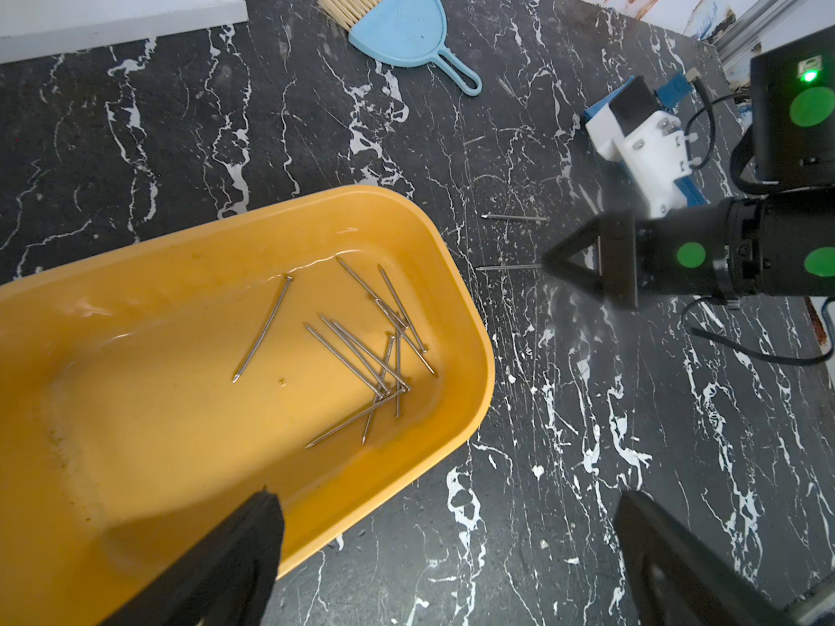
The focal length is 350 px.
The off-center distance of the blue dustpan from the gripper centerline is 47 mm to the left.
The camera is separated from the blue dustpan by 337 mm.
Relative to where the jaws point in the wrist view, the blue dustpan is 156 mm up.
